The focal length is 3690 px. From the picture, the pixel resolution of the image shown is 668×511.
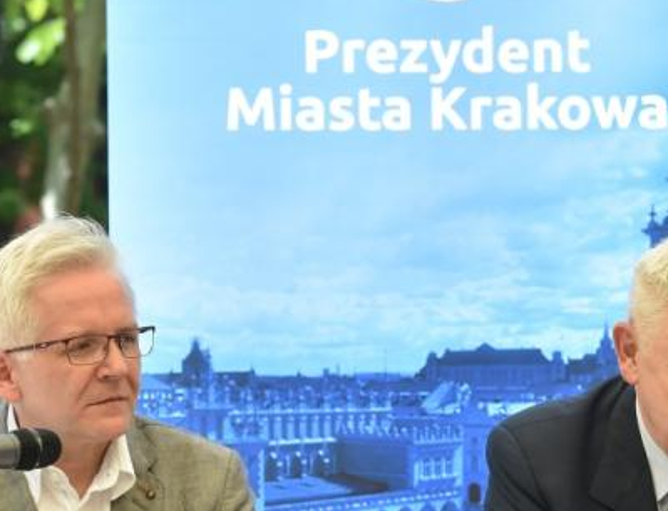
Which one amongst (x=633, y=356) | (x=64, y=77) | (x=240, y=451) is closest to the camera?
(x=633, y=356)

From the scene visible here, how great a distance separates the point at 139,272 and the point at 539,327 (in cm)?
90

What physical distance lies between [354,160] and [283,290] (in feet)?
1.08

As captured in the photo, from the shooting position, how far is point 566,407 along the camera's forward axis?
20.7ft

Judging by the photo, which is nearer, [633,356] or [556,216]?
[633,356]

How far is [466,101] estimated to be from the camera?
8.23 m

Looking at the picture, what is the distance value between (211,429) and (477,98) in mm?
948

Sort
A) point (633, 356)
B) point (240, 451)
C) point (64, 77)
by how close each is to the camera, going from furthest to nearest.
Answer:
point (64, 77) > point (240, 451) > point (633, 356)

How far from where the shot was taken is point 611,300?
826 centimetres

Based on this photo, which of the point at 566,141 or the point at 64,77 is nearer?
the point at 566,141

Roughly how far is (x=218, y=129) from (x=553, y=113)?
2.46ft

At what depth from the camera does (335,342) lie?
26.9 feet

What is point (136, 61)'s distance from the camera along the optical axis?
820cm

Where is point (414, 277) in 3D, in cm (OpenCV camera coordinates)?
(18, 5, 821)

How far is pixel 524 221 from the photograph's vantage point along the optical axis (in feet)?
27.0

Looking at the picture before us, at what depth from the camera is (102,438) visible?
19.8ft

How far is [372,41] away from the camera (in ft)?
27.0

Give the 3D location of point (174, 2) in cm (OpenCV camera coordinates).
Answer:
(-35, -56, 822)

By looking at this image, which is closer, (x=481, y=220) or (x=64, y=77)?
(x=481, y=220)

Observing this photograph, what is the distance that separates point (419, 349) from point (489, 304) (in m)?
0.19

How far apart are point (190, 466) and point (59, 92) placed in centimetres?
953

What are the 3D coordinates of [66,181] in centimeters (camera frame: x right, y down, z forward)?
(-108, -30, 1495)

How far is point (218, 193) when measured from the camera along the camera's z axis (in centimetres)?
815
